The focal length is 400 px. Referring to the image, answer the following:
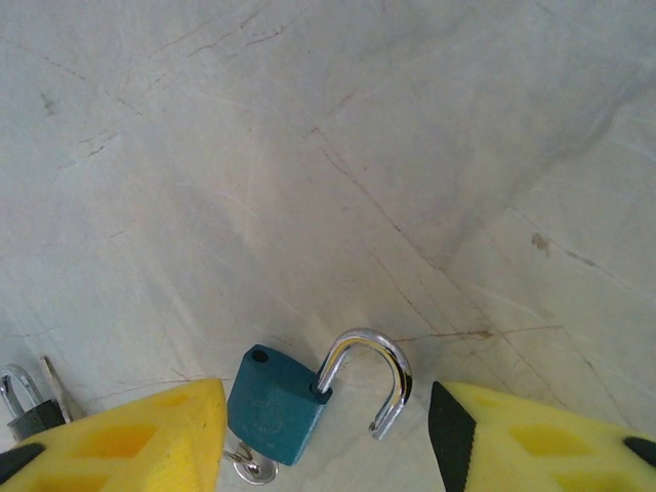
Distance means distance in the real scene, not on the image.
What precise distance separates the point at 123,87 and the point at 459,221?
103 mm

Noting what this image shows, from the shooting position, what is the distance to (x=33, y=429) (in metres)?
0.168

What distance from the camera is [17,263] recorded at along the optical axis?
168 mm

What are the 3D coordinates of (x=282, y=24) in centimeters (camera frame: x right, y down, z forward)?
(-0.9, -5.1, 9.1)

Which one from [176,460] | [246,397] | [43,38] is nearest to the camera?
[176,460]

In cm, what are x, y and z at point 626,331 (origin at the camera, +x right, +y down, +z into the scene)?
(5.5, 1.5, 7.2)

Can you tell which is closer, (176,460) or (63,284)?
(176,460)

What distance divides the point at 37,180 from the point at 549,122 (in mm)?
166

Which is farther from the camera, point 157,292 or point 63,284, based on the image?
point 63,284

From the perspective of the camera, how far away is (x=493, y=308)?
82 millimetres

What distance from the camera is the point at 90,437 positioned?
0.066 m

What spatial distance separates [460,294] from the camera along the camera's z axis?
85 millimetres

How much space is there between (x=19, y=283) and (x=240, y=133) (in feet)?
0.446

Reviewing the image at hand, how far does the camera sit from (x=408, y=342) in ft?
0.304

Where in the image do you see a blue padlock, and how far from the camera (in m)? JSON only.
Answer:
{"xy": [275, 405], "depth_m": 0.101}

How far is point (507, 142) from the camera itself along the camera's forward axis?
75 millimetres

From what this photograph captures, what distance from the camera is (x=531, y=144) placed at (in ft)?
0.240

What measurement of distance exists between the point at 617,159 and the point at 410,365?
0.058 m

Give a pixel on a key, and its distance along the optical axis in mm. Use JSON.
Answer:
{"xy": [248, 468], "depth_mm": 128}
